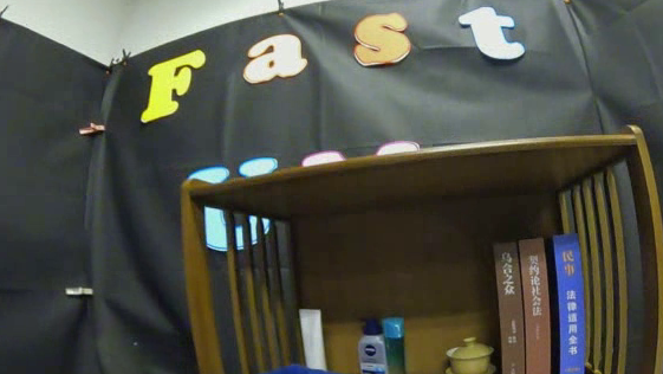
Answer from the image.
Q: Which of the point at (199, 1) or the point at (310, 148) is the shorter distance from the camera? Reply in plain English.
A: The point at (310, 148) is closest.
Q: Which one is more in the foreground, the point at (96, 76) or the point at (651, 276)? Reply in plain English.
A: The point at (651, 276), it seems.
Q: Depth estimate for the point at (636, 305), please. Reply in plain English.
A: I'd estimate 0.8 m.
Q: Which lies at a shorter distance from the camera: the point at (109, 217) or the point at (365, 227)? Reply in plain English.
A: The point at (365, 227), I think.
